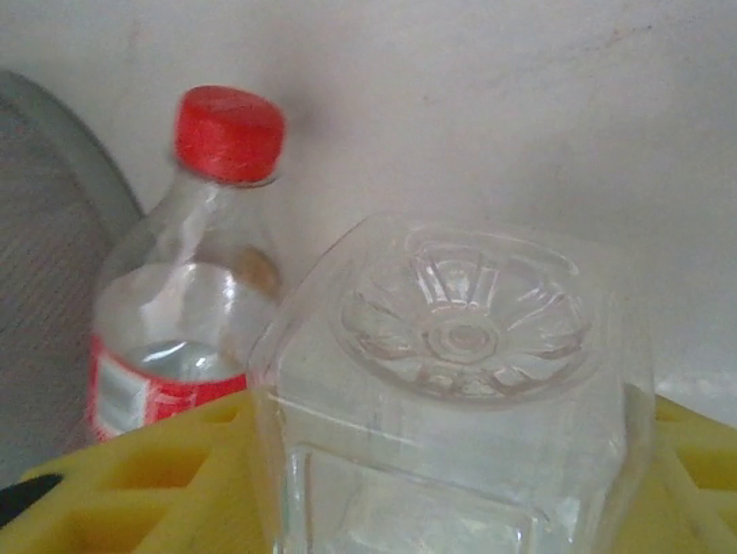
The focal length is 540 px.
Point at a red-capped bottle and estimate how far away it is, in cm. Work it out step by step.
Pixel: (188, 291)
Opposite edges: (120, 245), (274, 306)
Apparent size = sqrt((274 - 120)^2 + (306 - 245)^2) = 166 px
Physical size: about 5.4 cm
Distance from the camera = focal length * physical size / apparent size = 540 * 5.4 / 166 = 17.6 cm
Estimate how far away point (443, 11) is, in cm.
14.9
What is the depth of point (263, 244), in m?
0.19
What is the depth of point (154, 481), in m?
0.07
